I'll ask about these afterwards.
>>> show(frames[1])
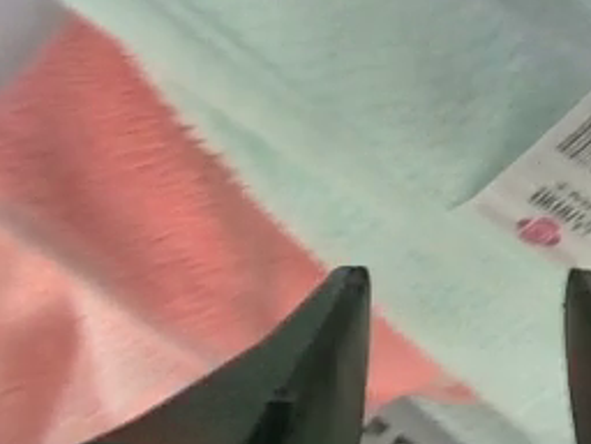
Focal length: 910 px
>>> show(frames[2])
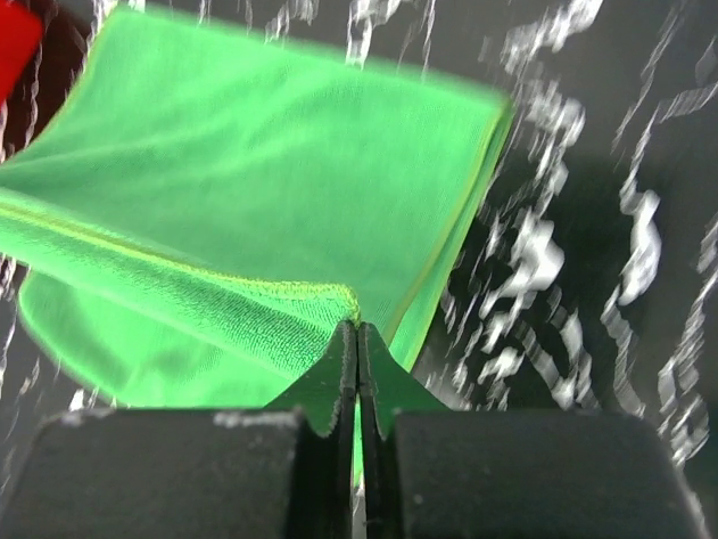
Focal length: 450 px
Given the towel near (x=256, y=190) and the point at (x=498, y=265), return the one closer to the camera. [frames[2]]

point at (x=498, y=265)

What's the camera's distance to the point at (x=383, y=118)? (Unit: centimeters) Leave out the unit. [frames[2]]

27.8

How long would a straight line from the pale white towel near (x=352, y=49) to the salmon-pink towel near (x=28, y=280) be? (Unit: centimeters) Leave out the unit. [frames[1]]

9.9

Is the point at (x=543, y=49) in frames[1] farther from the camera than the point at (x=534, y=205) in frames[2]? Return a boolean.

False

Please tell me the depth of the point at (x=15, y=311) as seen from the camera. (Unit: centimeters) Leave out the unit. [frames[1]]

23.8

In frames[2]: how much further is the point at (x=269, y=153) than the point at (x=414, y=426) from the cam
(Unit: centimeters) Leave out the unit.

26.5

